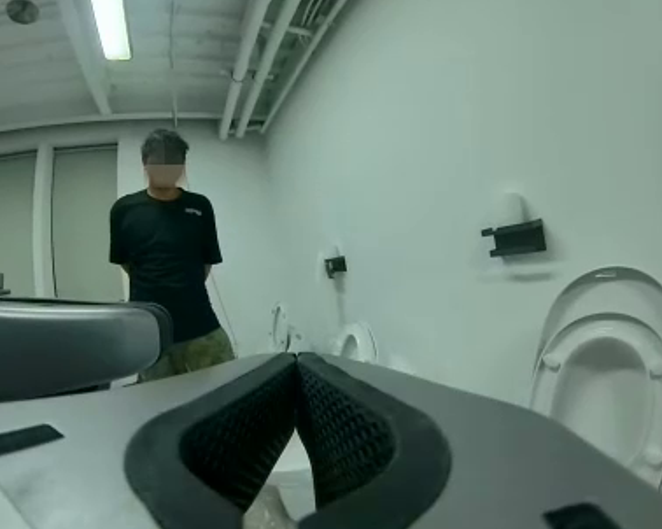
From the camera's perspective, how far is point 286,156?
220.6cm

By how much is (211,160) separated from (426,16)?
2261mm

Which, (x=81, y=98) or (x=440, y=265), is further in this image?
(x=81, y=98)

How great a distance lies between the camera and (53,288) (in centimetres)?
167.7

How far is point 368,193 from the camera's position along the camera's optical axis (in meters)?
1.391

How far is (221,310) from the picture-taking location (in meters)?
2.371

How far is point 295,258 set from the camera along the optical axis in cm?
238.7

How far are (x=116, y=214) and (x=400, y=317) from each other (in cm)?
144.5

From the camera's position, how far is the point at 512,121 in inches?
27.76

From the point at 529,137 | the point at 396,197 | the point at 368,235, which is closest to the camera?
the point at 529,137

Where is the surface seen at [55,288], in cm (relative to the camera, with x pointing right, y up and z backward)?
(-249.1, -31.7, -169.3)

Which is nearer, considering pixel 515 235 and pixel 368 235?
pixel 515 235

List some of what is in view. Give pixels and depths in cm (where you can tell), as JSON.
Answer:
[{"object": "person", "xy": [165, 256]}, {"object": "black holder", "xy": [519, 239], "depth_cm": 78.4}, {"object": "white wall", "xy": [643, 48]}]

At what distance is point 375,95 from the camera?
46.42 inches

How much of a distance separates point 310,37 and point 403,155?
42.98 inches

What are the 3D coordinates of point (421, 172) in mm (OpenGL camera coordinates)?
(394, 384, -1076)

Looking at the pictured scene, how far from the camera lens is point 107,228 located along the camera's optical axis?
76.07 inches

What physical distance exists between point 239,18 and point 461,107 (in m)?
1.740
